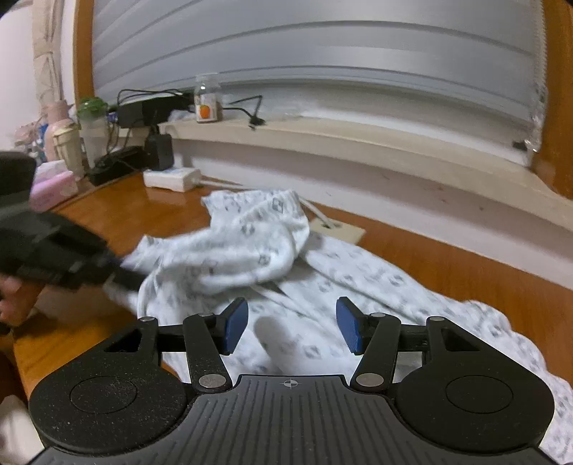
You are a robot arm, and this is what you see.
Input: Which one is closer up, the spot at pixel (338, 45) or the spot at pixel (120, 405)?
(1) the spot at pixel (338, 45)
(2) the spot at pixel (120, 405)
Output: 2
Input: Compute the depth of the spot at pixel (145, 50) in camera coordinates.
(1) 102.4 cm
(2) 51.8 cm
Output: 2
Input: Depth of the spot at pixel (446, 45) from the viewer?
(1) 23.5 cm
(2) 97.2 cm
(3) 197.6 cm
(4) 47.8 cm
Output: 1
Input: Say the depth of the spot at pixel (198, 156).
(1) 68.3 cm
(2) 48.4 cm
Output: 2
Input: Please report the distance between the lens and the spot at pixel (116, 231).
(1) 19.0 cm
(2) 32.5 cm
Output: 2
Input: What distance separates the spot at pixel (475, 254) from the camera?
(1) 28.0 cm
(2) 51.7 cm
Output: 1
